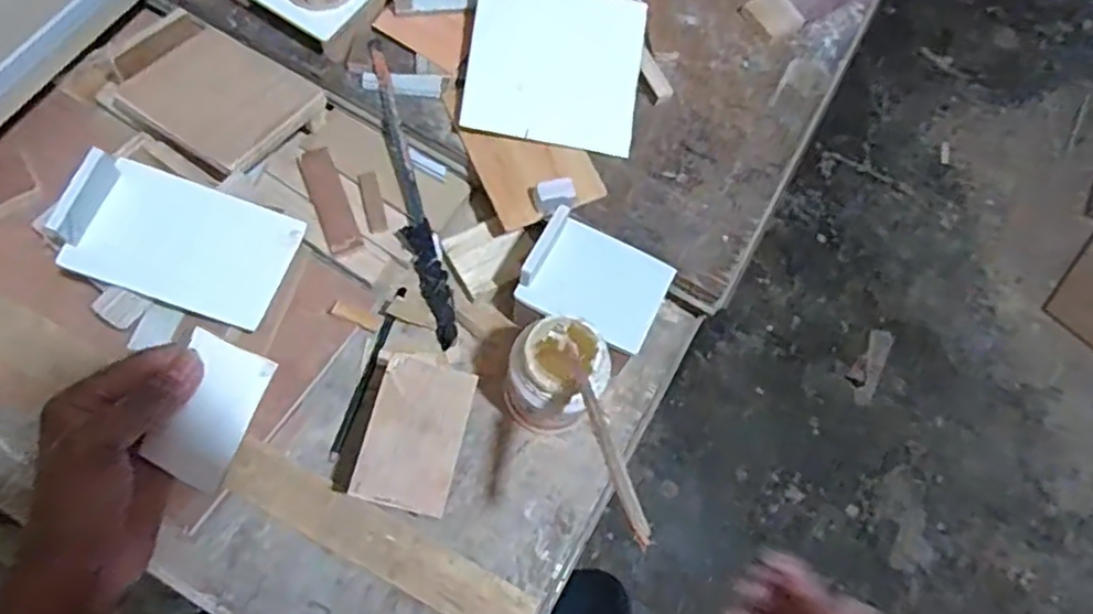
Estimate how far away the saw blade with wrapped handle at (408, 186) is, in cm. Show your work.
Edges: (372, 48), (456, 343)
Physical size ≈ 29.2 cm
Size in pixels = √((456 - 372)² + (343 - 48)²) = 307 px
Focal length ≈ 690 px
Depth = focal length × physical size / size in pixels = 690 × 29.2 / 307 = 65.6 cm
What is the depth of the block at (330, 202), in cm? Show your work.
Edges: (311, 147), (348, 253)
Physical size ≈ 10.8 cm
Size in pixels = √((348 - 311)² + (253 - 147)²) = 112 px
Depth = focal length × physical size / size in pixels = 690 × 10.8 / 112 = 66.5 cm
